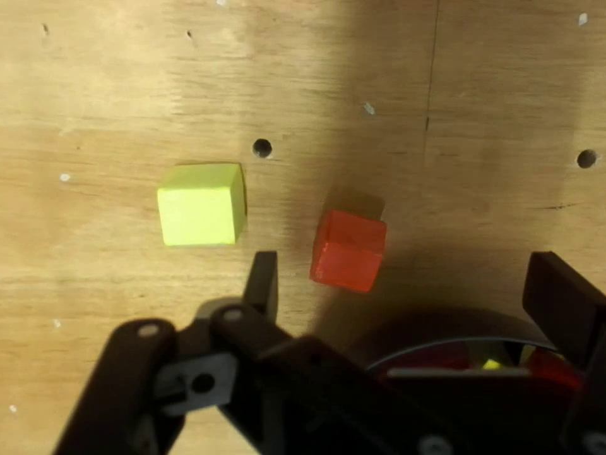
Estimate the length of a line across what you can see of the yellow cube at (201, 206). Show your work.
Physical size ≈ 4.0 cm
Edge pixels: (200, 164), (203, 245)
Size in the image = √((203 − 200)² + (245 − 164)²) = 81 px
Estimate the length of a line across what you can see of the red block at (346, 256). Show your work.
Physical size ≈ 3.5 cm
Edge pixels: (339, 287), (356, 215)
Size in the image = √((356 − 339)² + (287 − 215)²) = 74 px
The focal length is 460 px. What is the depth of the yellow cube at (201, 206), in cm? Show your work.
Distance from the camera = focal length × physical size ÷ size in the image = 460 × 4.0 ÷ 81 = 22.7 cm
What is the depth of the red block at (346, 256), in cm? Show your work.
Distance from the camera = focal length × physical size ÷ size in the image = 460 × 3.5 ÷ 74 = 21.8 cm
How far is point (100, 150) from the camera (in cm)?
23.1
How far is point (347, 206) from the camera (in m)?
0.238
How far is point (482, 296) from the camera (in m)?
0.254
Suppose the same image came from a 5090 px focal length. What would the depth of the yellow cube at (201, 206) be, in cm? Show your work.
Distance from the camera = focal length × physical size ÷ size in the image = 5090 × 4.0 ÷ 81 = 251.4 cm
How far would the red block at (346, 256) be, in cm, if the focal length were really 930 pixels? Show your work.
Distance from the camera = focal length × physical size ÷ size in the image = 930 × 3.5 ÷ 74 = 44.0 cm
